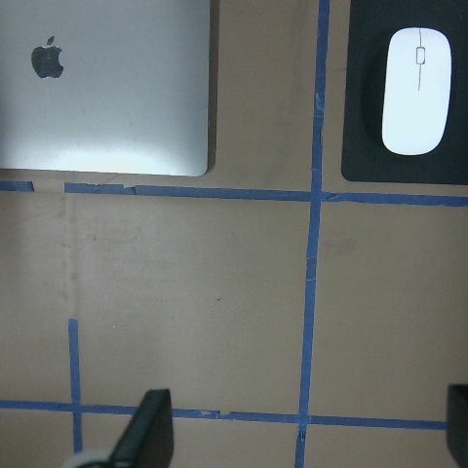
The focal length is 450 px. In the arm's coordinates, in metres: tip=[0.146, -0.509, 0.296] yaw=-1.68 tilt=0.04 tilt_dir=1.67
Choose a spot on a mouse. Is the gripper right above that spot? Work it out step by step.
Mouse: pixel (417, 92)
Where the gripper would land: (296, 261)
Error right in the image ≈ 0.111 m
Error up in the image ≈ 0.159 m
Image right, in the arm's axes = (cos(yaw), sin(yaw)) = (cos(-1.68), sin(-1.68)) = (-0.109, -0.994)
Image up, in the arm's axes = (-sin(yaw), cos(yaw)) = (0.994, -0.109)
Move = error right × image right + error up × image up = 0.111 × (-0.109, -0.994) + 0.159 × (0.994, -0.109) = (0.146, -0.128) m
New position = tip + move = (0.146, -0.509) + (0.146, -0.128) = (0.292, -0.637) m
Distance to move = √(0.146² + (-0.128)²) = 0.194 m
Lined up (within 0.02 m)? 0.194 ≥ 0.02, so no
